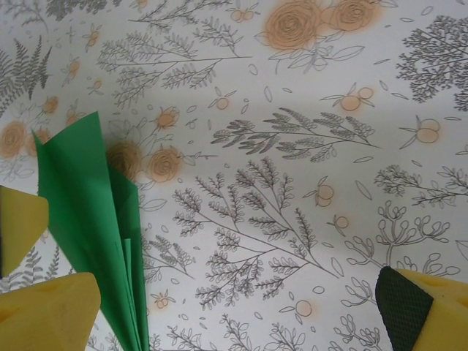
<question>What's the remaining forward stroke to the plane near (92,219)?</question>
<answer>10.7 cm</answer>
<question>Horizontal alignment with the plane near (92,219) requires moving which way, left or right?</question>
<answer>Left</answer>
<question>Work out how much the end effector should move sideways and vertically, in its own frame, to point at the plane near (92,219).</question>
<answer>Left: 10.6 cm, down: 4.6 cm</answer>
